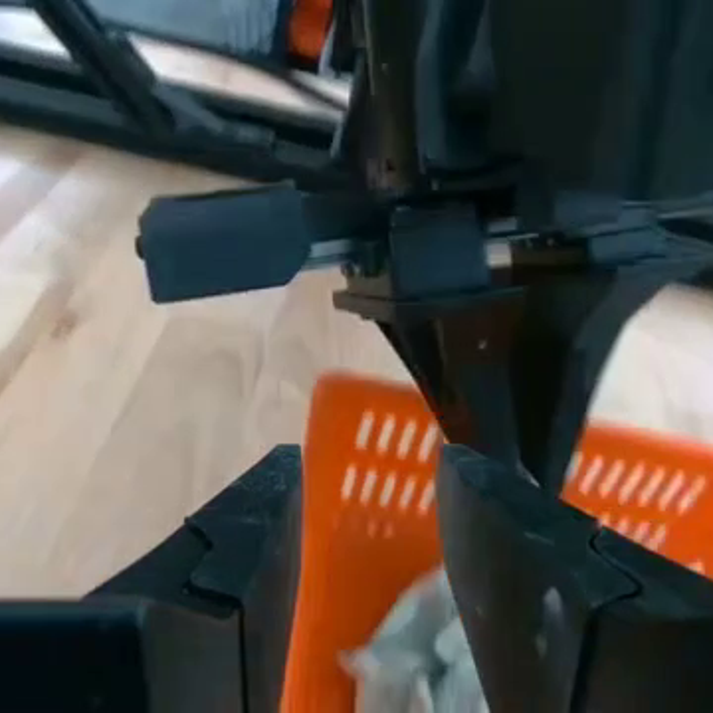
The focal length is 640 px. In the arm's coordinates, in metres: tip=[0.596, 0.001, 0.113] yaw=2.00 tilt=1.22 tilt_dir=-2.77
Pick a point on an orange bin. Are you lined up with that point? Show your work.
Orange bin: at (694, 498)
Going straight down, the gripper lands: below the picture
Offset right in the picture ≈ 0.131 m
Offset up in the picture ≈ 0.060 m
Picture right, in the arm's axes = (cos(yaw), sin(yaw)) = (cos(2.00), sin(2.00)) = (-0.416, 0.909)
Picture up, in the arm's axes = (-sin(yaw), cos(yaw)) = (-0.909, -0.416)
Move = offset right · picture right + offset up · picture up = 0.131 · (-0.416, 0.909) + 0.060 · (-0.909, -0.416) = (-0.109, 0.094) m
New position = tip + move = (0.596, 0.001) + (-0.109, 0.094) = (0.487, 0.095) m
Distance to move = √((-0.109)² + 0.094²) = 0.144 m
Lined up (within 0.02 m)? 0.144 ≥ 0.02, so no
